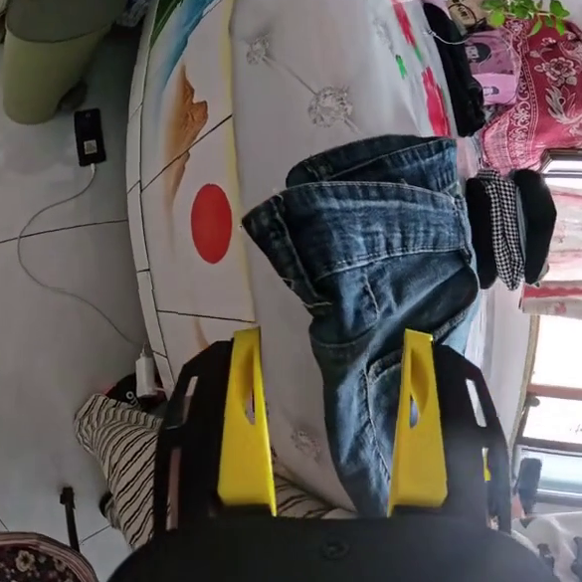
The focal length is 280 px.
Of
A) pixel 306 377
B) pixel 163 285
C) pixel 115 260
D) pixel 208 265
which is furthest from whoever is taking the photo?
pixel 115 260

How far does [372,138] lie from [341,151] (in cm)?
3.6

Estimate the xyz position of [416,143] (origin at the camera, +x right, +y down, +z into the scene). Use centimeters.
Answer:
(10.2, -13.1, 20.9)

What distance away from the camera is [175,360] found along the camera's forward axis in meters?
0.528

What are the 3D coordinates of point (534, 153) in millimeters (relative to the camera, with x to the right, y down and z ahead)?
(1446, -935, 1189)

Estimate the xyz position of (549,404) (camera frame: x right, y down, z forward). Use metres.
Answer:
(2.487, 1.047, 1.763)

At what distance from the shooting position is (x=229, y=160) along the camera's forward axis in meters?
0.302

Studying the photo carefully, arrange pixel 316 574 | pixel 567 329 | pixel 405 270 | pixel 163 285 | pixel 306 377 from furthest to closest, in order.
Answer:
pixel 567 329 > pixel 163 285 > pixel 306 377 > pixel 405 270 > pixel 316 574

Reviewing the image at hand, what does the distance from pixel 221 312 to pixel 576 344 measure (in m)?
2.829

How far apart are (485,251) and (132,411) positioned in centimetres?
105.9

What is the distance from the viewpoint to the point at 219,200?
326 mm

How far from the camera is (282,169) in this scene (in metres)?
0.241

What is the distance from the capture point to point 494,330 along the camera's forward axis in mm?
1922

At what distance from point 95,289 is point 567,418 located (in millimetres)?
3640

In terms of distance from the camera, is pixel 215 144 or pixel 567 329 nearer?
pixel 215 144

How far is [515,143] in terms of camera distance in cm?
108.8

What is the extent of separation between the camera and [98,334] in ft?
2.426

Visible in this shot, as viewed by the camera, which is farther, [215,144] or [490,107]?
[490,107]

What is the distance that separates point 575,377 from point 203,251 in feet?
10.033

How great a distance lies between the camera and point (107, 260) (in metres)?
0.779

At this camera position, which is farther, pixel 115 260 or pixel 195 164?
pixel 115 260

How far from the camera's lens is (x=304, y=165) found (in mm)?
188

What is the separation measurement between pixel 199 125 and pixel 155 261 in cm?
26.2
